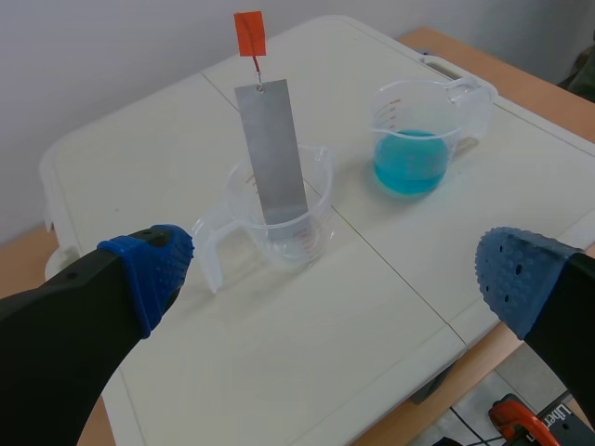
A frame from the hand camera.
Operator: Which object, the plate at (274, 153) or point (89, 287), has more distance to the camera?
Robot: plate at (274, 153)
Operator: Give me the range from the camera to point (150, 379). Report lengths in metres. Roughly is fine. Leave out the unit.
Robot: 0.30
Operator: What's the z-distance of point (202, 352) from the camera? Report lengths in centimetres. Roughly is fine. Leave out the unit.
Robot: 31
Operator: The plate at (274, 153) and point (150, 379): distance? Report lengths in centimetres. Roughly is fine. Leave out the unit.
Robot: 22
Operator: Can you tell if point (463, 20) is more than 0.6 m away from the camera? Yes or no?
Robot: yes
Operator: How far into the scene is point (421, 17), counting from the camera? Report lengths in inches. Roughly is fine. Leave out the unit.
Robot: 39
